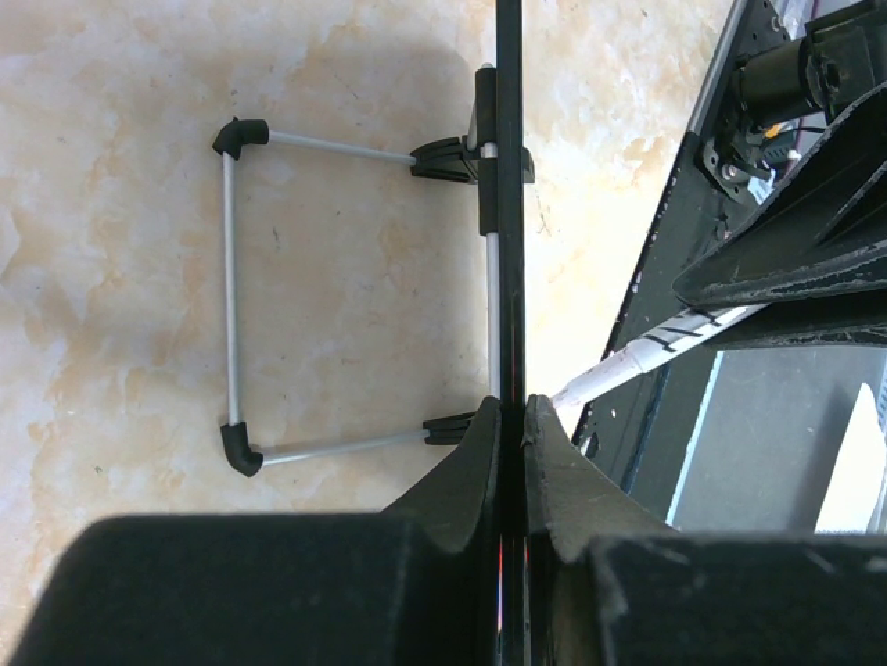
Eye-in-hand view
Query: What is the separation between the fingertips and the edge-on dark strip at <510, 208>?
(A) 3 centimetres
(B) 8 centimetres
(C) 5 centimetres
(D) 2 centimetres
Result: C
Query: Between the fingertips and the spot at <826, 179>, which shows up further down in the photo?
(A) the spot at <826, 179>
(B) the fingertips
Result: B
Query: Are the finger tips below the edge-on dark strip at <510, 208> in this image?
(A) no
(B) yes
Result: B
